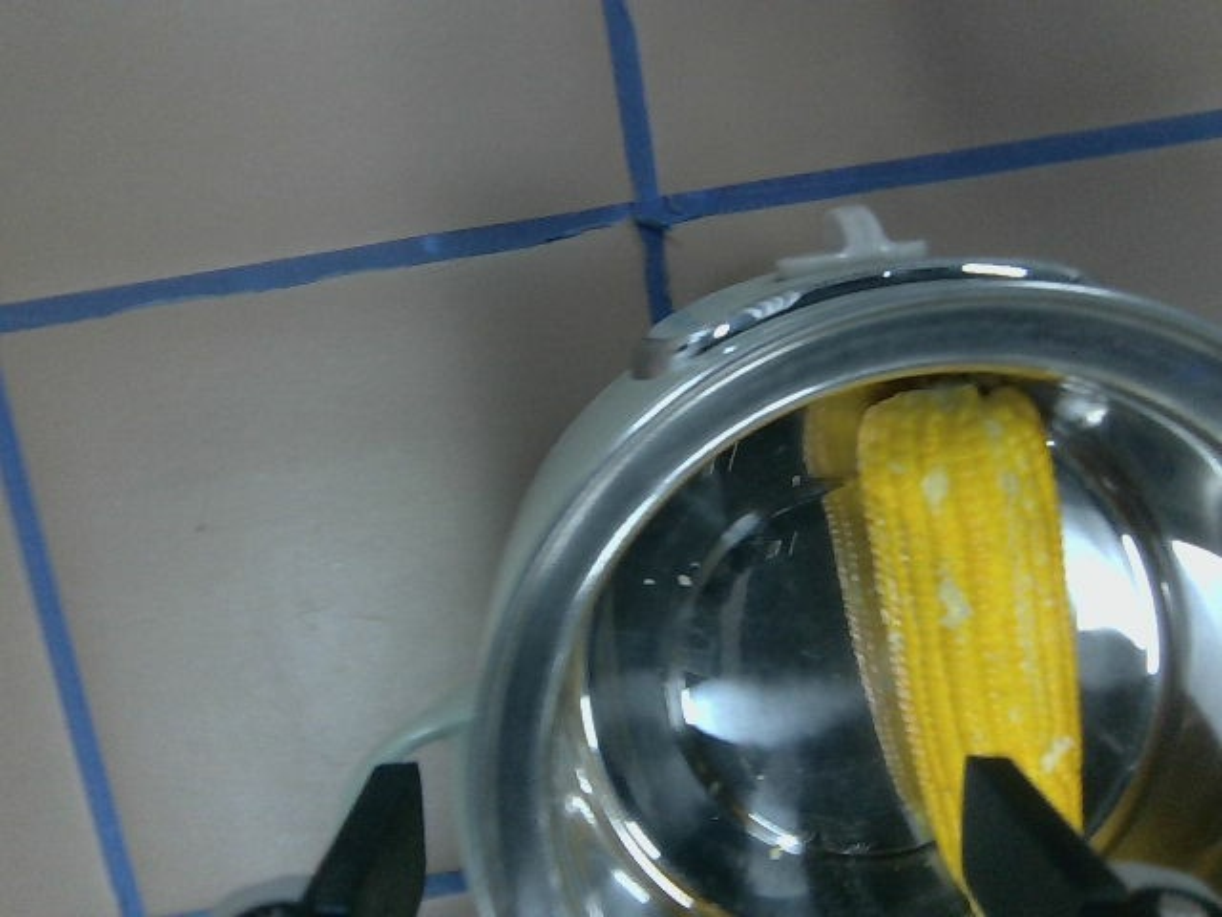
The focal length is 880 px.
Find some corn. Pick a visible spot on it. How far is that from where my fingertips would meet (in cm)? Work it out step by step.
Where the fingertips would meet: at (684, 778), depth ~ 16.0 cm
Corn: at (948, 516), depth ~ 25.5 cm
Forward = object depth - fingertip depth = 25.5 - 16.0 = 9.5 cm
Right of the fingertips ~ 8.3 cm
Down from the fingertips ~ -4.1 cm
Distance = sqrt(forward**2 + right**2 + down**2) = sqrt(9.5**2 + 8.3**2 + (-4.1)**2) = 13.3 cm
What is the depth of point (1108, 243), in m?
0.330
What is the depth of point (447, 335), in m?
0.332
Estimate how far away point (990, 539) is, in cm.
25.3
